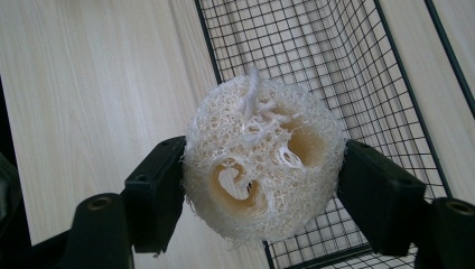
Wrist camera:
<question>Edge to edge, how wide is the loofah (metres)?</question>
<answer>0.051</answer>
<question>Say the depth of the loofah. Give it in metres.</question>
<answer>0.073</answer>
